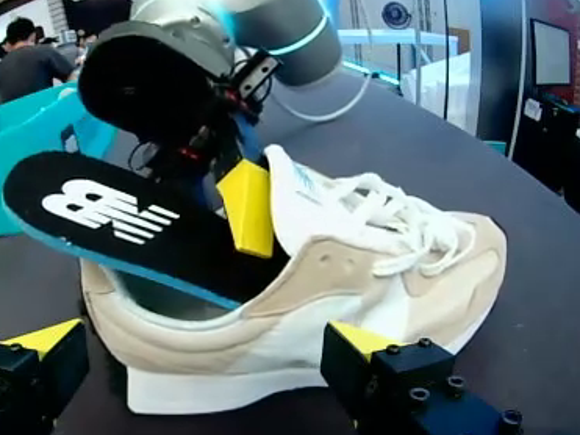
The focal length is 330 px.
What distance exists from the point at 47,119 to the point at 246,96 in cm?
30.1

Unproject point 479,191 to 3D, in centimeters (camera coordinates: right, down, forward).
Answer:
(24.4, -2.8, 37.1)

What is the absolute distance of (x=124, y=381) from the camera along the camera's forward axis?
0.186 meters

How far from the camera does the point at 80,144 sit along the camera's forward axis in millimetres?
415

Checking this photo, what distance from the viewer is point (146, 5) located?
24.9cm

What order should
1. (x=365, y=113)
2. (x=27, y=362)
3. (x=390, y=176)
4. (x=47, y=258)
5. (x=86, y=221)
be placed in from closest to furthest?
1. (x=27, y=362)
2. (x=86, y=221)
3. (x=47, y=258)
4. (x=390, y=176)
5. (x=365, y=113)

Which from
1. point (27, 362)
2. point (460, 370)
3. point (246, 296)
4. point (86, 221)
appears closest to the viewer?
point (27, 362)

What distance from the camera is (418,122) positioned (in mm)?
565

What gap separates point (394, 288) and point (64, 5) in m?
7.937

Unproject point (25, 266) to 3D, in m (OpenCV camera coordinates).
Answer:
(-0.282, 0.060, 0.273)

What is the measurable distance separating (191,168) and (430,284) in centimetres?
16.6

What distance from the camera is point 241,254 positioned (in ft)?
0.517

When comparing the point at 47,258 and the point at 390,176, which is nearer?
the point at 47,258

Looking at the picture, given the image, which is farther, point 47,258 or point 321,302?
point 47,258

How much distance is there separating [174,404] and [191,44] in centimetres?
23.0

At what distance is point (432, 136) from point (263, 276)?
1.534ft

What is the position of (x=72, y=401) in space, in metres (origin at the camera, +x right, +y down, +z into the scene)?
(-0.138, 0.131, 0.164)

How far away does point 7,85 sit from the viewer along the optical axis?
46.88 inches

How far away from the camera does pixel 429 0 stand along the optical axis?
2.841 metres

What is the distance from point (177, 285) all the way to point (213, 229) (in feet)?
0.161

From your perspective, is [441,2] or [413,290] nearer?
[413,290]

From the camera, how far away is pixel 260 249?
0.475 feet

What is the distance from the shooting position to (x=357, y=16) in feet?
13.419
